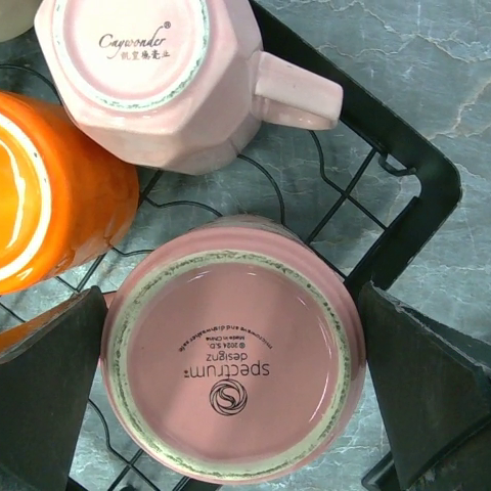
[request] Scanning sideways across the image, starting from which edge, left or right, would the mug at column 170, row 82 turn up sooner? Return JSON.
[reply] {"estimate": "left"}
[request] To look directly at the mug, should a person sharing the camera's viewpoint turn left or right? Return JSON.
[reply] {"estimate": "left"}
